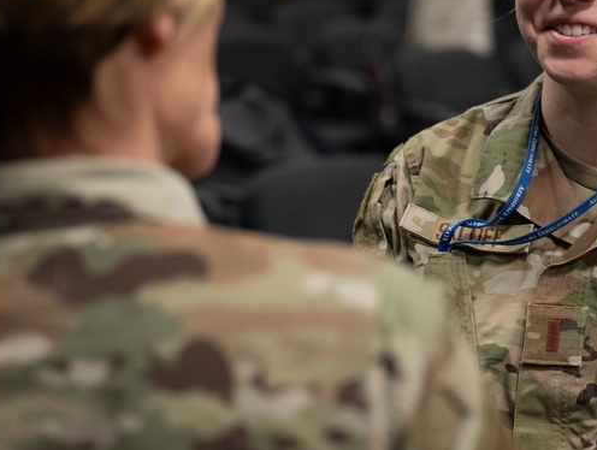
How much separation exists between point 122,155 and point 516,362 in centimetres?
78

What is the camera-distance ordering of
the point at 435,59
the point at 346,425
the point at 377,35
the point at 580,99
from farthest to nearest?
the point at 377,35
the point at 435,59
the point at 580,99
the point at 346,425

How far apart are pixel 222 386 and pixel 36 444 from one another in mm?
102

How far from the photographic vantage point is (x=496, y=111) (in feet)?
5.43

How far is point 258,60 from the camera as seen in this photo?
6257 millimetres

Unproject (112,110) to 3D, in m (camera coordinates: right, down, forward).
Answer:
(-0.11, -0.07, 0.81)

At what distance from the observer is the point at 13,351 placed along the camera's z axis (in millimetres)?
749

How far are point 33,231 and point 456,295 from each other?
808 mm

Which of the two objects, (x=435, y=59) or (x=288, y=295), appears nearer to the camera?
(x=288, y=295)

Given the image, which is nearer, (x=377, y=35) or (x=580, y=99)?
(x=580, y=99)

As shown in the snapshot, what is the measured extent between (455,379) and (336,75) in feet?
20.3

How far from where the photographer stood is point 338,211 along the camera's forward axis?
11.3 feet

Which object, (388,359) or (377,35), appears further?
(377,35)

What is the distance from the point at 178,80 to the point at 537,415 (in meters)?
0.78

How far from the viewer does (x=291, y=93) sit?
621 cm

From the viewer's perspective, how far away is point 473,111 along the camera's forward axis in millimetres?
1653

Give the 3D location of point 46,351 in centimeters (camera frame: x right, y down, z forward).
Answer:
(-13, 7, 75)

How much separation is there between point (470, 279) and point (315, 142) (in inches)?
122

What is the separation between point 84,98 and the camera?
31.4 inches

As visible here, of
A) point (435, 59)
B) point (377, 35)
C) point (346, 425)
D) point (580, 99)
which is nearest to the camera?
point (346, 425)

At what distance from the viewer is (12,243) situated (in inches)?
31.1

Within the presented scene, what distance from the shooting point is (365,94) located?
259 inches

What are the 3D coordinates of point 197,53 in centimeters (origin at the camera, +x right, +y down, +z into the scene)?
(-6, -10, 83)
